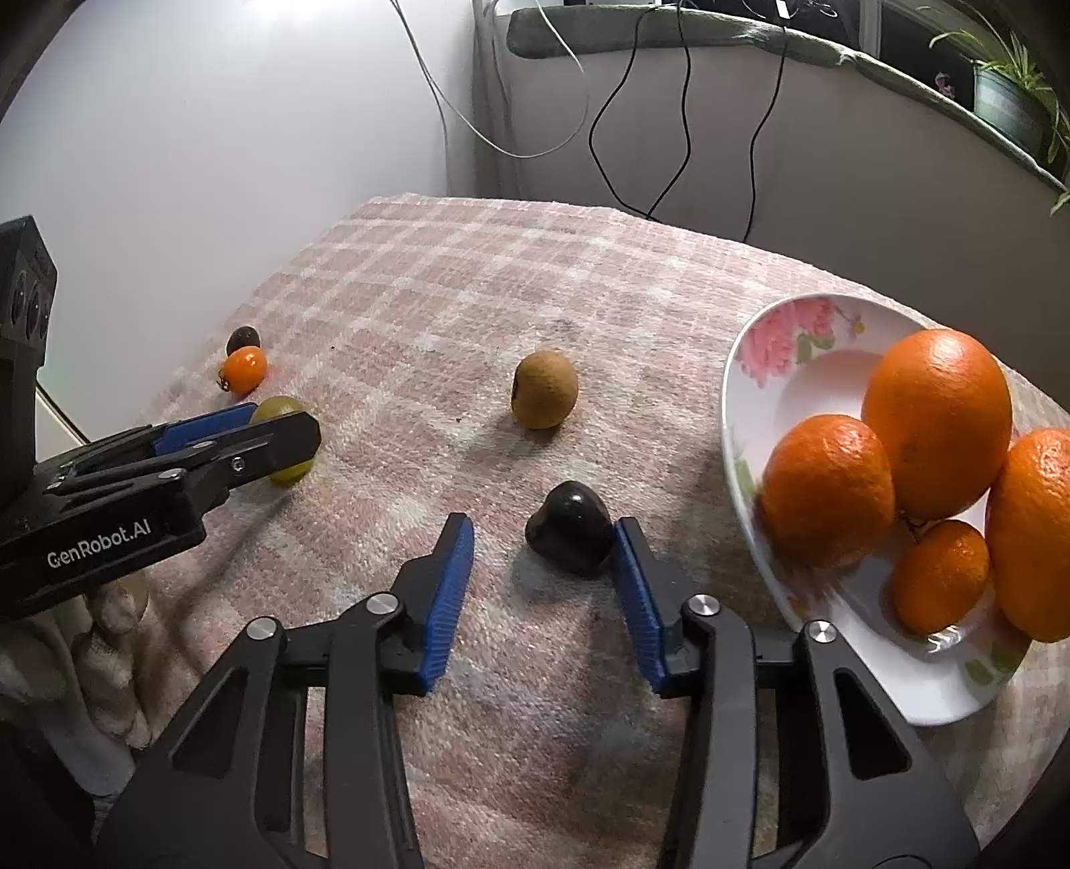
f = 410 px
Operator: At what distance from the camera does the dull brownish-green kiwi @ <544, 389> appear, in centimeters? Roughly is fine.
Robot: 14 centimeters
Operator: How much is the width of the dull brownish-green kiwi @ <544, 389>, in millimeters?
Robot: 24 millimeters
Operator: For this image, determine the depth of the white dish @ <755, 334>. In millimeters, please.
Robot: 133 millimeters
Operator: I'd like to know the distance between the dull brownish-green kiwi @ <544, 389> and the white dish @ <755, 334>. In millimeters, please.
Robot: 80 millimeters
